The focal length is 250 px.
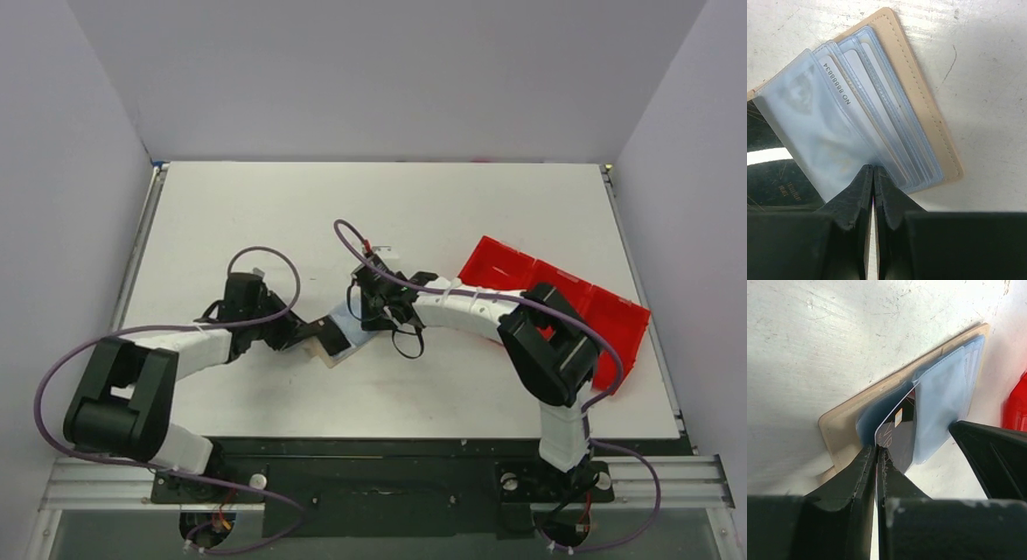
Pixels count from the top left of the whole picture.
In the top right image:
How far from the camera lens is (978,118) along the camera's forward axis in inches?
5.58

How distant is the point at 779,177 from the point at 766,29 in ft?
0.30

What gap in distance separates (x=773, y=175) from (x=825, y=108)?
61 mm

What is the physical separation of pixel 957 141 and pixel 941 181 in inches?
1.04

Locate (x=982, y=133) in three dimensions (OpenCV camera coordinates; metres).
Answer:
(0.053, -0.004, 0.144)

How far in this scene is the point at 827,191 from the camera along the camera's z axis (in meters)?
0.16

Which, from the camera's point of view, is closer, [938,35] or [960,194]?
[938,35]

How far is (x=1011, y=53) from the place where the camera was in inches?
5.05

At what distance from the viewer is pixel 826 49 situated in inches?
5.20

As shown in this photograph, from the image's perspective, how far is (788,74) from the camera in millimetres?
140

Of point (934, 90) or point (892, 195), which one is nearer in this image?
point (892, 195)

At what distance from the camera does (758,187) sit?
0.17m

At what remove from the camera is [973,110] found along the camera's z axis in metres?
0.14

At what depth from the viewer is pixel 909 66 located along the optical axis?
0.14 meters

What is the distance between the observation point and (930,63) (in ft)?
0.45

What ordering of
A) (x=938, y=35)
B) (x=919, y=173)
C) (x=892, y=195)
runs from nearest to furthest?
(x=892, y=195) < (x=938, y=35) < (x=919, y=173)

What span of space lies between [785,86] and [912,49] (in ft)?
0.24

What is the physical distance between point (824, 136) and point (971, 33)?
0.319 ft

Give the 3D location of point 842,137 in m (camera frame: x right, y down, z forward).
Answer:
(-0.026, -0.001, 0.147)

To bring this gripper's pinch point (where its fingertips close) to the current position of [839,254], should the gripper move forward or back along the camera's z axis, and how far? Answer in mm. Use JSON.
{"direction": "back", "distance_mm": 106}

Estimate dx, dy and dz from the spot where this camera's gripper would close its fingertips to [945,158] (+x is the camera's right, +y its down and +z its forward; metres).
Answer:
(0.043, -0.007, 0.001)

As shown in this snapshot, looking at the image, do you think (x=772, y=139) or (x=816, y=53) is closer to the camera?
(x=816, y=53)

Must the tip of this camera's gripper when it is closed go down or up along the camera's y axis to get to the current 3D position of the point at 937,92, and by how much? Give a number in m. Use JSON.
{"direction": "up", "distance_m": 0.044}

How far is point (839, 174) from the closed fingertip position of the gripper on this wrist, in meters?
0.02

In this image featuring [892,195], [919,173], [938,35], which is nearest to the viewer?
[892,195]

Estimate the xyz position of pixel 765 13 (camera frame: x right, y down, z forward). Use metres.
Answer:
(-0.072, -0.075, 0.146)

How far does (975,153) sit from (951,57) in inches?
2.21
